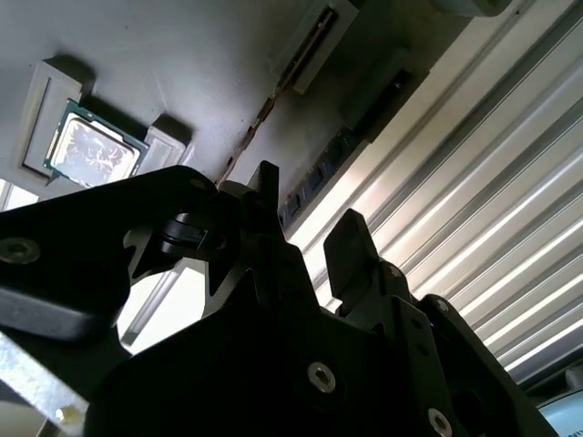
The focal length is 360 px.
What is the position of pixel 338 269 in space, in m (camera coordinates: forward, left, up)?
(0.135, -0.018, -0.020)

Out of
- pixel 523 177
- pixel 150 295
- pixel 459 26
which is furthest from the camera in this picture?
pixel 150 295

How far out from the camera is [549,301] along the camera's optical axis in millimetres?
243

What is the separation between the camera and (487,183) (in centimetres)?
19.4

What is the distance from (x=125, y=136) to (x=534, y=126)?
19.6cm

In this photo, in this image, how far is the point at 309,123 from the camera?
0.170 m

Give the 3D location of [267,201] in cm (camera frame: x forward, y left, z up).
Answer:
(12.1, 0.8, 0.5)

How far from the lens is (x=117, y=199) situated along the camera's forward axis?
0.288ft

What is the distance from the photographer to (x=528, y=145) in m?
0.183

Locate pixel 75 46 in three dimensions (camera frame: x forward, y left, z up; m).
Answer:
(0.149, 0.090, 0.071)

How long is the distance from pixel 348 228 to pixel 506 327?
0.188 metres

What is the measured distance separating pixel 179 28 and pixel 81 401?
0.140 metres

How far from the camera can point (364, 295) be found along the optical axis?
11.5 centimetres

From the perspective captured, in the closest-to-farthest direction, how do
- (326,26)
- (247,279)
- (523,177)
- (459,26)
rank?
(247,279)
(326,26)
(459,26)
(523,177)

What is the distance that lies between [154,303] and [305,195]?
134 millimetres

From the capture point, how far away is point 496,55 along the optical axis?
16.0 centimetres

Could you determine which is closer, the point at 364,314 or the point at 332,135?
the point at 364,314

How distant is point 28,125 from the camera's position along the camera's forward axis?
156 millimetres

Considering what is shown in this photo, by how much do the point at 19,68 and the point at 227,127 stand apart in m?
0.090

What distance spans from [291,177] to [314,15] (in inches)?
3.07

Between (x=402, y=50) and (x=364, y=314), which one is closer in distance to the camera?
(x=364, y=314)

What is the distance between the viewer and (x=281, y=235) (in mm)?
107

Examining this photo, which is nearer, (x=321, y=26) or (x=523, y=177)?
(x=321, y=26)
